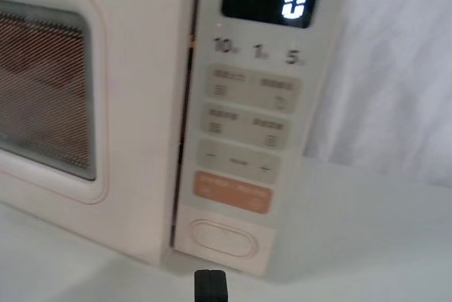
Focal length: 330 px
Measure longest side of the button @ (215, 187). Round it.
6 cm.
